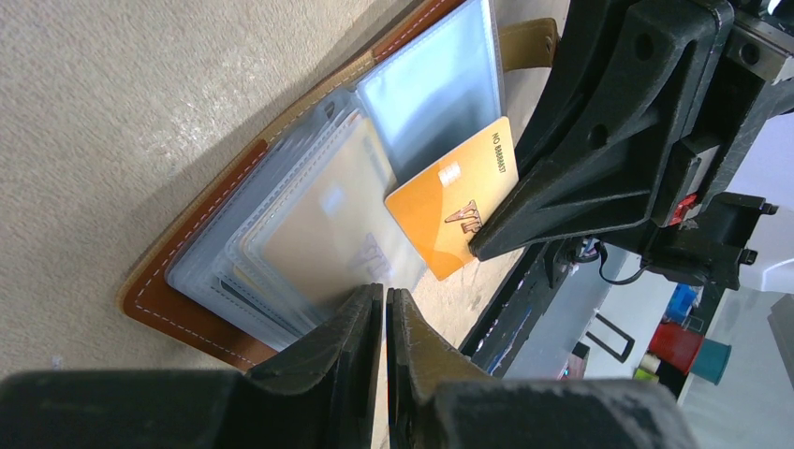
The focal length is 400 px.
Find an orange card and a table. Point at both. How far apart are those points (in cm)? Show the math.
Orange card: at (449, 201), depth ≈ 16.0 cm
Table: at (112, 112), depth ≈ 8.7 cm
Difference in the image plane ≈ 8.3 cm
Depth difference = 16.0 - 8.7 = 7.3 cm
Distance = sqrt(difference in the image plane^2 + depth difference^2) = sqrt(8.3^2 + 7.3^2) = 11.1 cm
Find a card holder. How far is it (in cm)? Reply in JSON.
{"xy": [178, 304], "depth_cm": 10.8}
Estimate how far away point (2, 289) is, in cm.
8.4
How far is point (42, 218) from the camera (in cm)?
8.4
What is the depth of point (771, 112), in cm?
13.3
